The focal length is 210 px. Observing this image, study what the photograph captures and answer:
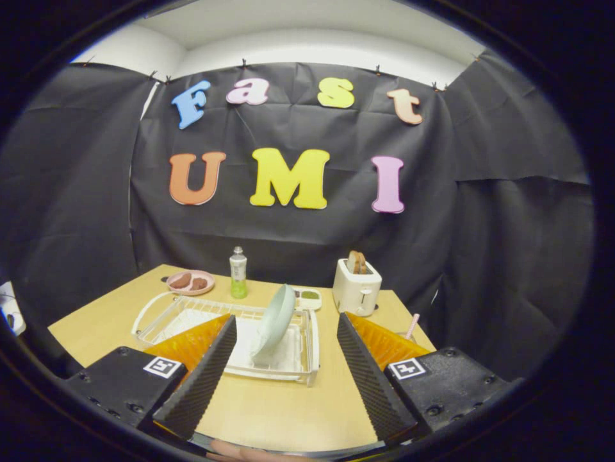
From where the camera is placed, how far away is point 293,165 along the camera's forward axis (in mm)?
906

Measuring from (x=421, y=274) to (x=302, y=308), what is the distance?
0.722 metres

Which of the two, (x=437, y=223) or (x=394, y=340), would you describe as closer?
(x=394, y=340)

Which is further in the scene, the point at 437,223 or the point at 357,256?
the point at 437,223

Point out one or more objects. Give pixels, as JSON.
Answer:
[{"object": "white wire dish rack", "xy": [177, 314]}, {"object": "pale green round plate", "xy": [273, 321]}]

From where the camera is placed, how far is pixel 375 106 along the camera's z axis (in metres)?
0.848

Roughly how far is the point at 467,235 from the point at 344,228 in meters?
0.649

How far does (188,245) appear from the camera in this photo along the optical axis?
0.936m

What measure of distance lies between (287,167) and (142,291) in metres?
0.883

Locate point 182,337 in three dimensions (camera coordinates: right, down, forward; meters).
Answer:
(-0.069, 0.068, 0.084)

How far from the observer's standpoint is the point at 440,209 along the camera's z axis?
3.044ft

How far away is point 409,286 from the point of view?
0.987 meters

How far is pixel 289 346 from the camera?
45.5 centimetres

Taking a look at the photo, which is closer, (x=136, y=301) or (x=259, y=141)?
(x=136, y=301)

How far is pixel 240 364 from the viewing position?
35.3cm

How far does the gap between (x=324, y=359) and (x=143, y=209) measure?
1184 millimetres

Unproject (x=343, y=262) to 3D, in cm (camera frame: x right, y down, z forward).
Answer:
(14.7, 14.3, 82.0)

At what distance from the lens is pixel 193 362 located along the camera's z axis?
0.213ft
